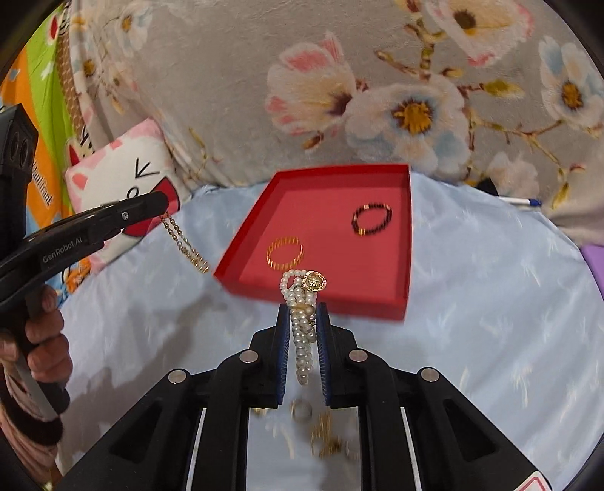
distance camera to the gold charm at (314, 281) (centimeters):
13
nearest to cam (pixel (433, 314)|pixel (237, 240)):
pixel (433, 314)
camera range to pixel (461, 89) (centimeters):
22
